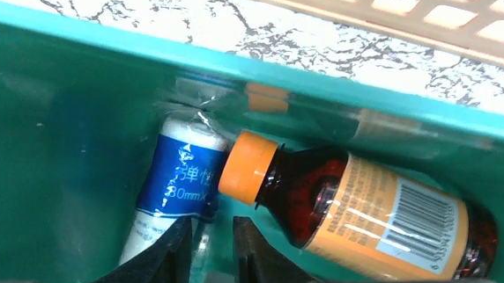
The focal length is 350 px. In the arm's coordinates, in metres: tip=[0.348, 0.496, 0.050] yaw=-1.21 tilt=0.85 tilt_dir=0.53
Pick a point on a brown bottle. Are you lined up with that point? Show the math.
Brown bottle: at (367, 218)
Where the gripper would land if lowered straight down: (216, 219)
Offset right in the image ~ 0.059 m
Offset up in the image ~ 0.006 m
Image right, in the arm's axes = (cos(yaw), sin(yaw)) = (cos(-1.21), sin(-1.21)) = (0.353, -0.936)
Image up, in the arm's axes = (-sin(yaw), cos(yaw)) = (0.936, 0.353)
Move = offset right * image right + offset up * image up = 0.059 * (0.353, -0.936) + 0.006 * (0.936, 0.353) = (0.026, -0.053) m
Target = tip + move = (0.348, 0.496) + (0.026, -0.053) = (0.374, 0.443) m
Distance to move = sqrt(0.026**2 + (-0.053)**2) = 0.059 m
Lined up (within 0.02 m)? 0.059 >= 0.02, so no
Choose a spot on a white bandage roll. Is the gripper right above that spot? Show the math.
White bandage roll: at (178, 183)
Where the gripper would land if lowered straight down: (216, 219)
Offset right in the image ~ -0.013 m
Offset up in the image ~ 0.017 m
Image right, in the arm's axes = (cos(yaw), sin(yaw)) = (cos(-1.21), sin(-1.21)) = (0.353, -0.936)
Image up, in the arm's axes = (-sin(yaw), cos(yaw)) = (0.936, 0.353)
Move = offset right * image right + offset up * image up = -0.013 * (0.353, -0.936) + 0.017 * (0.936, 0.353) = (0.011, 0.018) m
Target = tip + move = (0.348, 0.496) + (0.011, 0.018) = (0.359, 0.514) m
Distance to move = sqrt(0.011**2 + 0.018**2) = 0.021 m
Lined up (within 0.02 m)? 0.021 >= 0.02, so no
